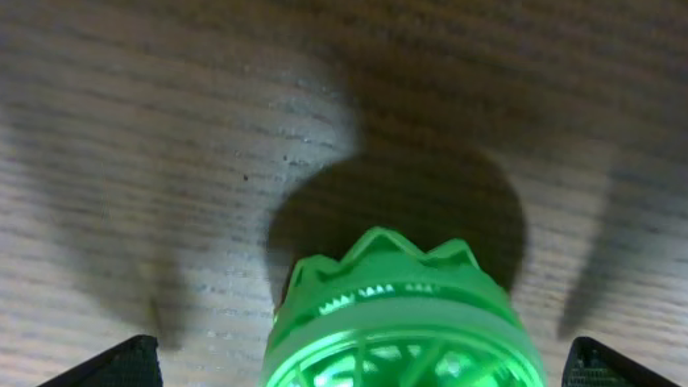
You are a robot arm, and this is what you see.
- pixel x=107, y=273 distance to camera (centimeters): 8.8
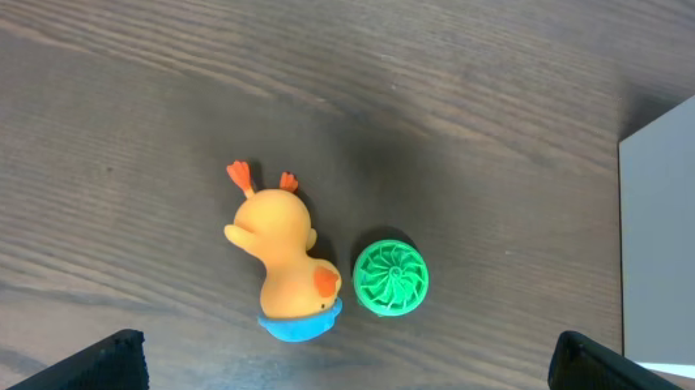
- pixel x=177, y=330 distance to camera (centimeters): 28.5
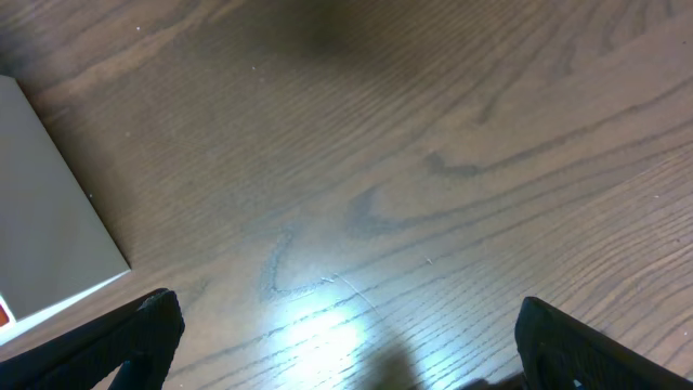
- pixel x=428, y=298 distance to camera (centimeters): 29.1
